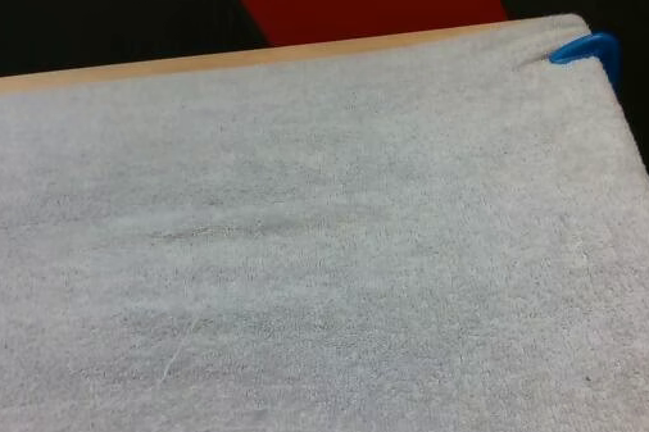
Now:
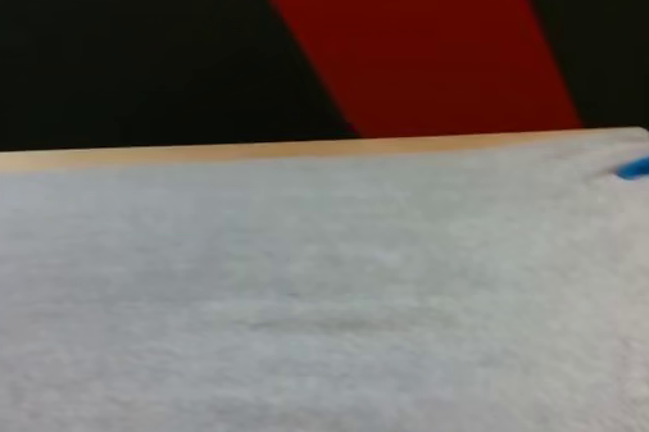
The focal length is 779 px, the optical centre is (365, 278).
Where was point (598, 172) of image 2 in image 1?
[529, 59]
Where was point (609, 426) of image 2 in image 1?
[549, 299]
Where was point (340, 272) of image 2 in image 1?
[261, 177]
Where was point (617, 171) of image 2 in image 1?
[549, 56]
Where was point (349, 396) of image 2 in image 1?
[274, 297]
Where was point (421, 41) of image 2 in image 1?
out of view
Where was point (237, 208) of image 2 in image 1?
[149, 124]
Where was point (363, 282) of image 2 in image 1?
[286, 185]
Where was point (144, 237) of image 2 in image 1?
[48, 161]
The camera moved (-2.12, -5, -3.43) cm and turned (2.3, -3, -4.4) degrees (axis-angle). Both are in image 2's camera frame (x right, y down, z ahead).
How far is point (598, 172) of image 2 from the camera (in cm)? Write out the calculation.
Same point in image 1: (529, 59)
Lens distortion: small
Corrected for the turn = (529, 59) rotated by (-2.3, 3, 4.4) degrees = (585, 105)
Parallax in y = 105 - 172 = -67 px
Pixels from centre = 105 - 278 = -173 px
Depth = (focal length * move down - pixels from centre * move ahead) / parallax = (779 * (-5) - (-173) * (-3.43)) / (-67) = (-3895 - 593.39) / (-67) = -4488.39 / (-67) = 67.0 cm
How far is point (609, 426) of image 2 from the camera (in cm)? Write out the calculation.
Same point in image 1: (549, 299)
Lens distortion: small
Corrected for the turn = (549, 299) rotated by (-2.3, 3, 4.4) degrees = (590, 347)
Parallax in y = 347 - 426 = -79 px
Pixels from centre = 347 - 278 = 69 px
Depth = (focal length * move down - pixels from centre * move ahead) / parallax = (779 * (-5) - 69 * (-3.43)) / (-79) = (-3895 - (-236.67)) / (-79) = -3658.33 / (-79) = 46.3 cm
